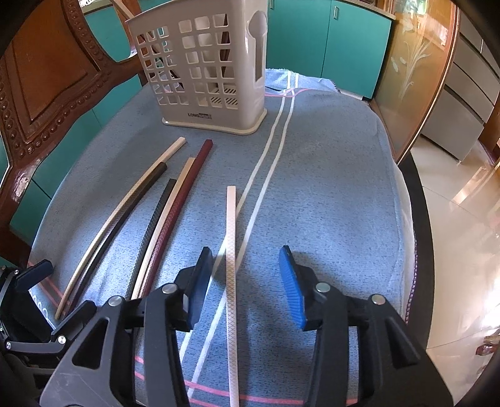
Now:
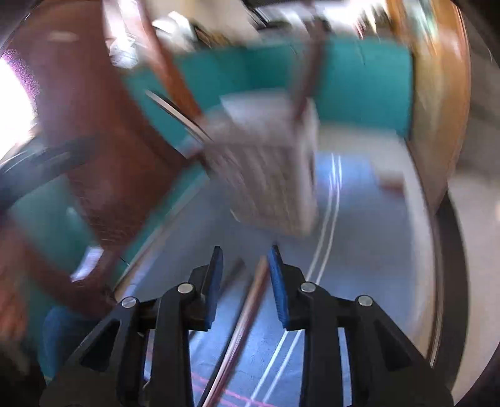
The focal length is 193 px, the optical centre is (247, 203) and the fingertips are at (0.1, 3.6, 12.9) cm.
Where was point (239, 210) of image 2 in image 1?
[168, 109]
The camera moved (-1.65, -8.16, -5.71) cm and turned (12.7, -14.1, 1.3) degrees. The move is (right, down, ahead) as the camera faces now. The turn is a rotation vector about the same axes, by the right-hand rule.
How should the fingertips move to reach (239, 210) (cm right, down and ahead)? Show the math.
In image 1: (168, 109)
Lens distortion: too large to triangulate
Estimated depth: about 27.1 cm
Right of the camera = (x - centre x) * depth / focal length = (239 - 247) * 27.1 / 193 = -1.1 cm
Down from the camera = (y - centre y) * depth / focal length = (210 - 203) * 27.1 / 193 = 1.0 cm
From the fingertips = (right, down, depth) - fingertips = (-1.1, 1.0, 27.1) - (0.1, 3.6, 12.9) = (-1.2, -2.6, 14.2) cm
Between the fingers? no
